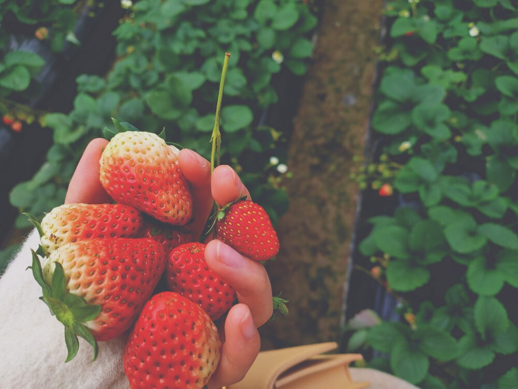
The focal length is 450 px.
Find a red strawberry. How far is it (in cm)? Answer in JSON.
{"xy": [99, 286], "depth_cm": 16.1}
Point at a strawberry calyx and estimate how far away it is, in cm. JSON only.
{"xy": [67, 308], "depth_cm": 15.7}
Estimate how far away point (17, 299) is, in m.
0.189
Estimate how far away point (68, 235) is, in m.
0.173
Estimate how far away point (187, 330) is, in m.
0.165
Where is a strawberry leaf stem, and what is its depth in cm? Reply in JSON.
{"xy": [216, 121], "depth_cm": 18.0}
